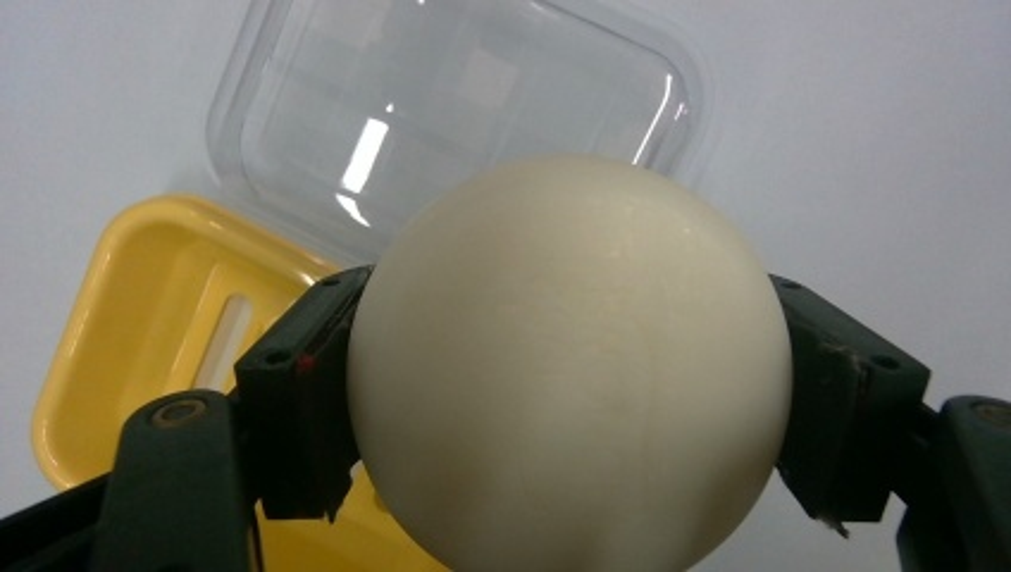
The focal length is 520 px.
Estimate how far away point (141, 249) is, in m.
0.142
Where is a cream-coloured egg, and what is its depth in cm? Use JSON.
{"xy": [571, 363], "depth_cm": 6.7}
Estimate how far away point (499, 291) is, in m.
0.067
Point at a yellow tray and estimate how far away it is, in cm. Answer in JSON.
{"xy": [194, 280], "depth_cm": 15.9}
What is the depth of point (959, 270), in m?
0.153
